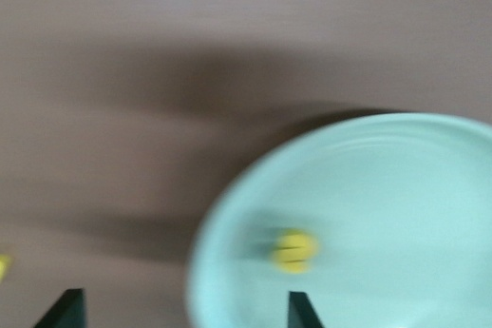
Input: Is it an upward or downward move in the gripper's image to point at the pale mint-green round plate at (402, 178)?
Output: Up
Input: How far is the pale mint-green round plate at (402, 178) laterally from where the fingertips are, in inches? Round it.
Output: Right by 4 inches
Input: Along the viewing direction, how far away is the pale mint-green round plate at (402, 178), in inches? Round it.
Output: Approx. 8 inches
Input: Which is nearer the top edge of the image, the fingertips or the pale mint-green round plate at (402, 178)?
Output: The pale mint-green round plate at (402, 178)
